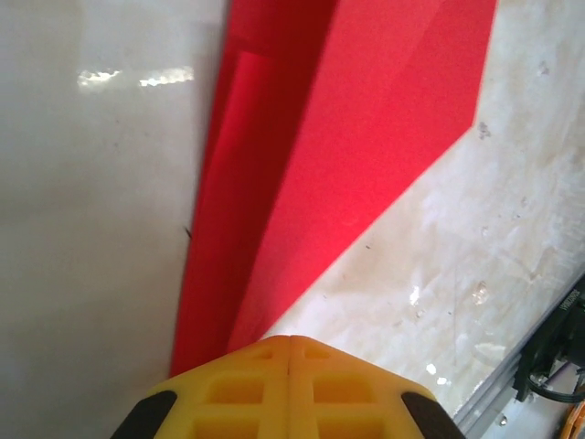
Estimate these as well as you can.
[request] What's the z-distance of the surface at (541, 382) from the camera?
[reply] 334 millimetres
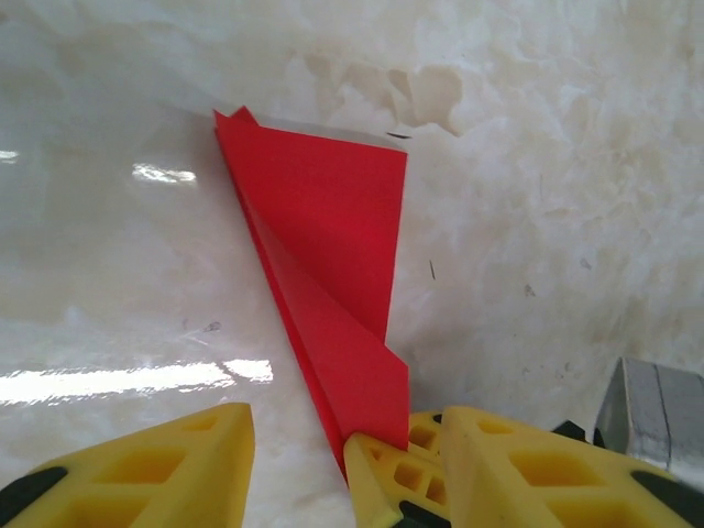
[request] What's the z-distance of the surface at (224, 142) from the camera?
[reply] 141 millimetres
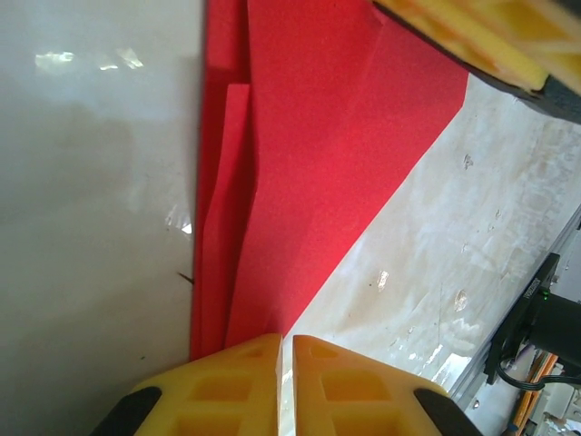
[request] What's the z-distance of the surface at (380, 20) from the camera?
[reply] 81 millimetres
